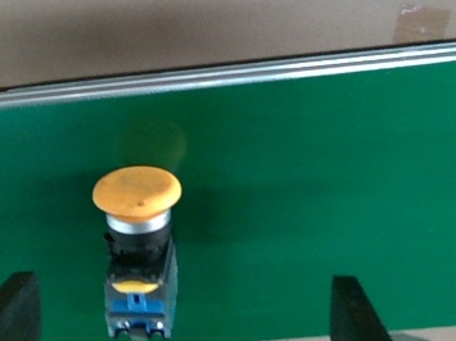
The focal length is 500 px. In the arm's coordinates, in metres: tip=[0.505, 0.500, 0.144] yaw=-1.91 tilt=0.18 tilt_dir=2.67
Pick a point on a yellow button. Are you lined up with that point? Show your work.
Yellow button: pixel (135, 192)
Spot straight below the gripper: (202, 182)
Error right in the image ≈ -0.028 m
Error up in the image ≈ 0.004 m
Image right, in the arm's axes = (cos(yaw), sin(yaw)) = (cos(-1.91), sin(-1.91)) = (-0.333, -0.943)
Image up, in the arm's axes = (-sin(yaw), cos(yaw)) = (0.943, -0.333)
Move = error right × image right + error up × image up = -0.028 × (-0.333, -0.943) + 0.004 × (0.943, -0.333) = (0.013, 0.025) m
New position = tip + move = (0.505, 0.500) + (0.013, 0.025) = (0.518, 0.525) m
Length of the move = √(0.013² + 0.025²) = 0.028 m
Lined up (within 0.02 m)? 0.028 ≥ 0.02, so no
